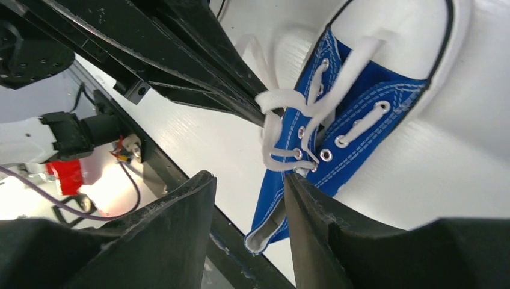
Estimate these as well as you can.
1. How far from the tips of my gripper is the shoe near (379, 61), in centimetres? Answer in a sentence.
Measured from the fingertips, the shoe near (379, 61) is 10.4 centimetres away.
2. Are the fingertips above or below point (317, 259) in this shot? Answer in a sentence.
In the shot, the fingertips are above point (317, 259).
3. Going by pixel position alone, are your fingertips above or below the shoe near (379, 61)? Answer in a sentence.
The fingertips appear below the shoe near (379, 61) in the picture.
